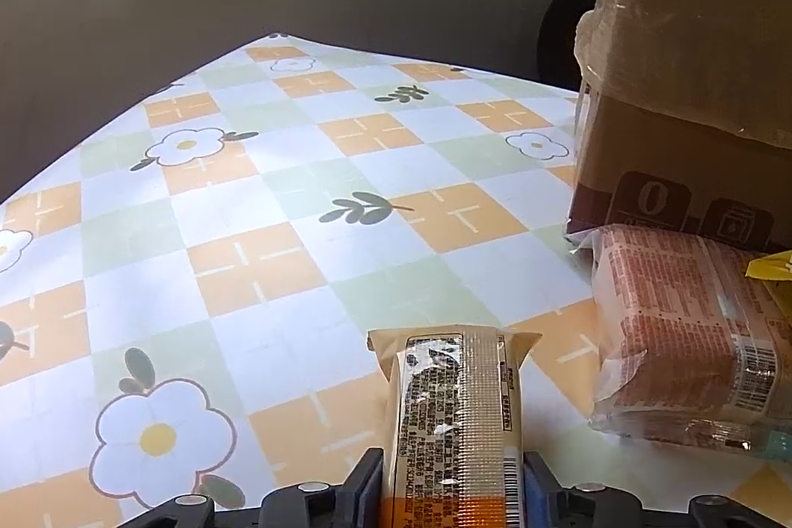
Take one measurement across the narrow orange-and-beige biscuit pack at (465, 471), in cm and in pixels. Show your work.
Real span ≈ 3.3 cm
Opposite edges: (384, 471), (521, 471)
Span in pixels = 521 − 384 = 137 px
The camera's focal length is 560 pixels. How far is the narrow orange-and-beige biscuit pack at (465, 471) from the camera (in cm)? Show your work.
Depth = focal length × real span / span in pixels = 560 × 3.3 / 137 = 13.5 cm
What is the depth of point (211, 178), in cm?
29.9
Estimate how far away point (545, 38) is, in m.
1.274
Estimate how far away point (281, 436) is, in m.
0.186
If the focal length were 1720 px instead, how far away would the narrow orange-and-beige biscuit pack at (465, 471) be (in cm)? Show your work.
Depth = focal length × real span / span in pixels = 1720 × 3.3 / 137 = 41.4 cm
